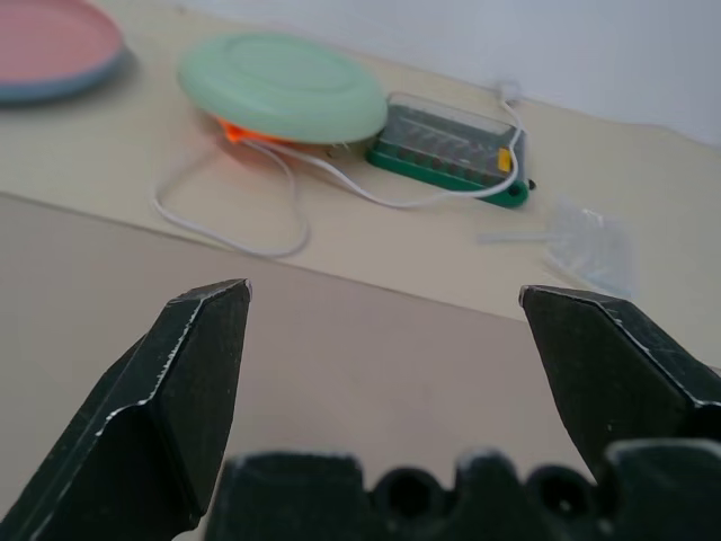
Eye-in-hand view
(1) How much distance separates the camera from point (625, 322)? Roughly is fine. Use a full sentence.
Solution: From the viewpoint of this photo, point (625, 322) is 7 centimeters away.
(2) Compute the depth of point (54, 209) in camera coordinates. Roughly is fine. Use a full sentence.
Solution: In camera coordinates, point (54, 209) has a depth of 28 centimeters.
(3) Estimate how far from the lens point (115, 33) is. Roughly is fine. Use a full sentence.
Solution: Point (115, 33) appears at a camera distance of 43 centimeters.
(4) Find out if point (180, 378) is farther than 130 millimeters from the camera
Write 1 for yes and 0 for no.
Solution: 0
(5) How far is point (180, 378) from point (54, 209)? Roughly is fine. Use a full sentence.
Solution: The Euclidean distance from point (180, 378) to point (54, 209) measures 28 centimeters.
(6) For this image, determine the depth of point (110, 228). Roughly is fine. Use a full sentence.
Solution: Measured from the camera, point (110, 228) is 28 centimeters away.
